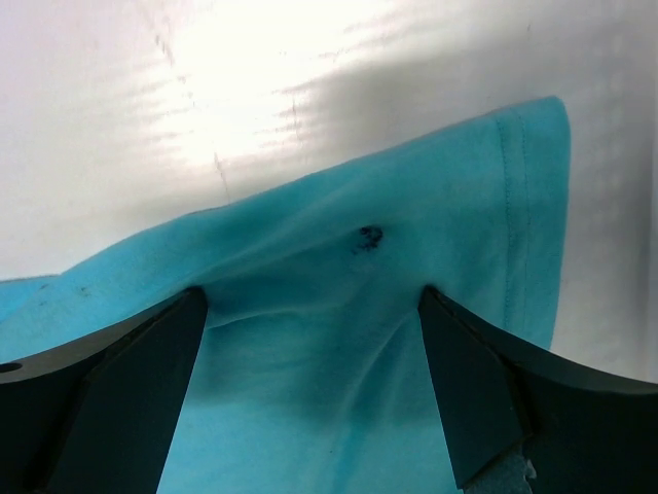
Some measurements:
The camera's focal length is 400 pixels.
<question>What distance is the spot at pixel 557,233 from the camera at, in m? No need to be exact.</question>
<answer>approx. 0.14m</answer>
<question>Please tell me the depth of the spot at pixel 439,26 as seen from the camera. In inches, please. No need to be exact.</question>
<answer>approx. 5in</answer>
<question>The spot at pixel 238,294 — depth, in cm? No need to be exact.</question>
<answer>approx. 15cm</answer>
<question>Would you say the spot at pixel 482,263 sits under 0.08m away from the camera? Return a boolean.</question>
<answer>false</answer>
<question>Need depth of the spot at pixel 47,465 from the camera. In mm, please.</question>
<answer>approx. 68mm</answer>
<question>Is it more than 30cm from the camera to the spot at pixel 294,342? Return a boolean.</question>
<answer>false</answer>
